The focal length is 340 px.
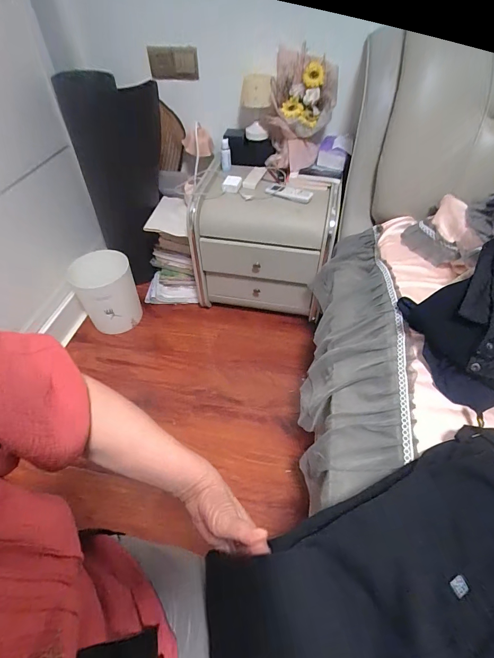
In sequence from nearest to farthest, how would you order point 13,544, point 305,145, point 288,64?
point 13,544 < point 288,64 < point 305,145

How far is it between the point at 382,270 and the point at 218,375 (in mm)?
628

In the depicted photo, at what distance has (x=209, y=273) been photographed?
1200 mm

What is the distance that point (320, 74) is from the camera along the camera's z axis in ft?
3.374

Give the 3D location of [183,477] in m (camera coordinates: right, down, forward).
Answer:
(-0.072, 0.169, 0.389)

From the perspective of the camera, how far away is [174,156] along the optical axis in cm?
125.7

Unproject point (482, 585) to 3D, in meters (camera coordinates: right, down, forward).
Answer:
(0.284, 0.310, 0.413)

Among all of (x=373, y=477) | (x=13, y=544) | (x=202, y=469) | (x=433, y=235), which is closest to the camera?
(x=13, y=544)

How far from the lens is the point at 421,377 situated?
0.658 meters

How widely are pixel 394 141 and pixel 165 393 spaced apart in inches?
40.53

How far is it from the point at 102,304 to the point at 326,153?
0.914 metres

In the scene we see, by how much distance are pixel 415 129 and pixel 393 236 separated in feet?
0.902

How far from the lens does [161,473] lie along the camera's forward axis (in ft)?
1.273

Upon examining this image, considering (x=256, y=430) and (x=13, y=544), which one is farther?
(x=256, y=430)

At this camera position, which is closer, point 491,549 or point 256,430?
point 491,549

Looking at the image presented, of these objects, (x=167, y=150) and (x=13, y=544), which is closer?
(x=13, y=544)

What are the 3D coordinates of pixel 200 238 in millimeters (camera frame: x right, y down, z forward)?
(-151, -297, 1116)

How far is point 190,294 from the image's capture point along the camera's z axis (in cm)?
138.3

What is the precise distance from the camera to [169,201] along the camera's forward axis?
1.354m

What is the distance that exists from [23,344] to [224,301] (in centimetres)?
100.7

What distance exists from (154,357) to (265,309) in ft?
1.491

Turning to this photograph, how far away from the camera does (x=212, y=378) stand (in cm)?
118.5

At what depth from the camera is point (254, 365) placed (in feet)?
3.971
